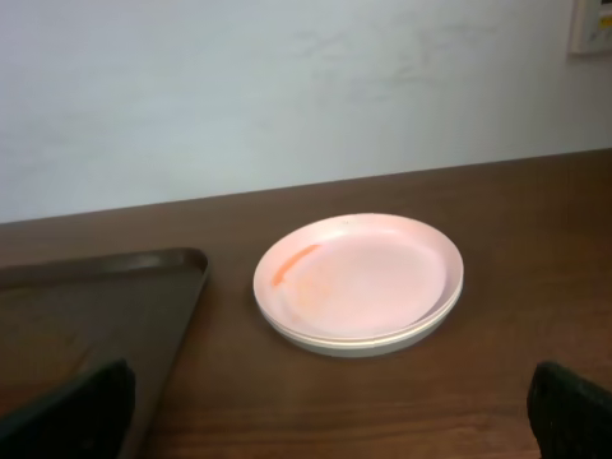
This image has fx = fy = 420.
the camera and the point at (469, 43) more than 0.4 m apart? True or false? true
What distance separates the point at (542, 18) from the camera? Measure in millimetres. 505 mm
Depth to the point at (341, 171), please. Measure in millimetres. 618 mm
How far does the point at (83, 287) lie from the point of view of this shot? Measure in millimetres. 466 mm
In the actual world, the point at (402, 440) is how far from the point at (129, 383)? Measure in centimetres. 20.8 cm
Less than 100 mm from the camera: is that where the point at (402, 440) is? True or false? false
